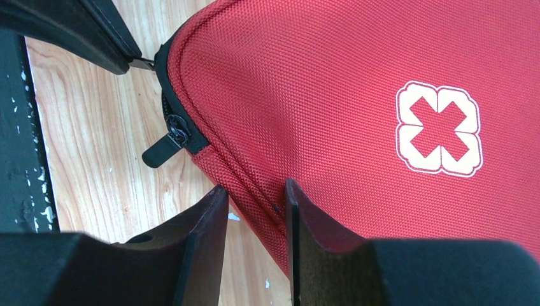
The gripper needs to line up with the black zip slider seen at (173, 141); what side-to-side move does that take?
The left/right displacement of the black zip slider seen at (173, 141) relative to the tool tip is 3.8 cm left.
